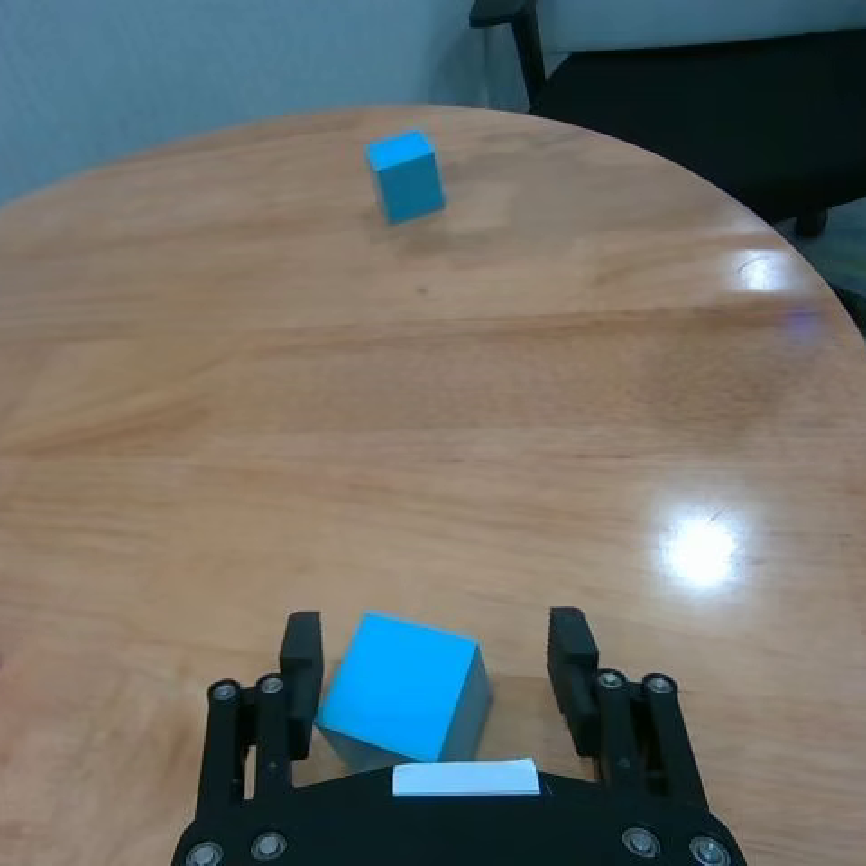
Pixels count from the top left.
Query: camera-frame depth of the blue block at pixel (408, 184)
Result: ~13.6in
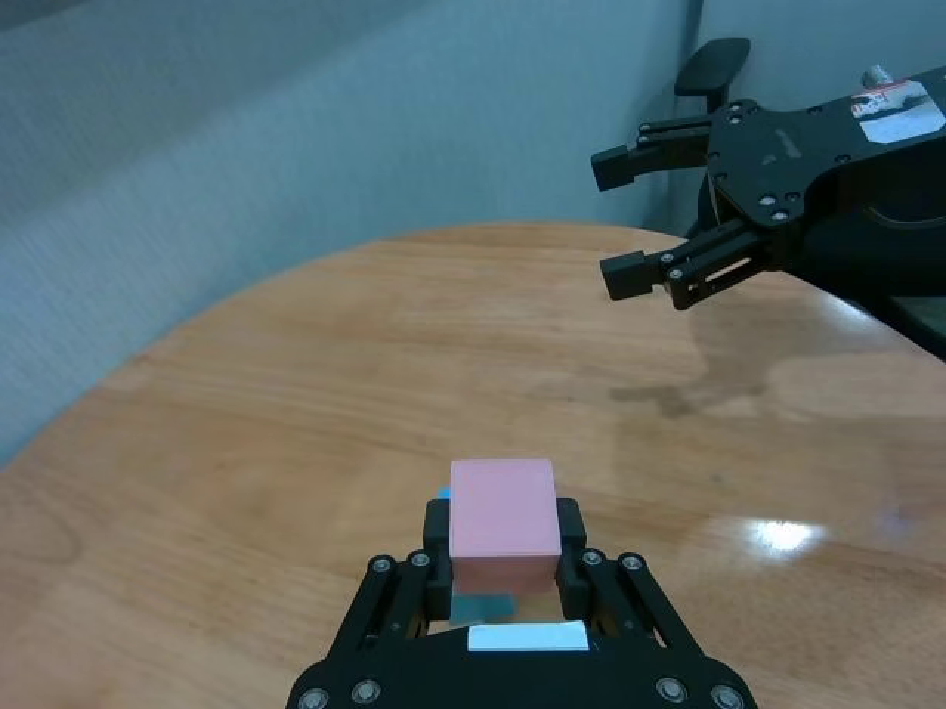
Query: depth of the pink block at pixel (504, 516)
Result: ~6.4in
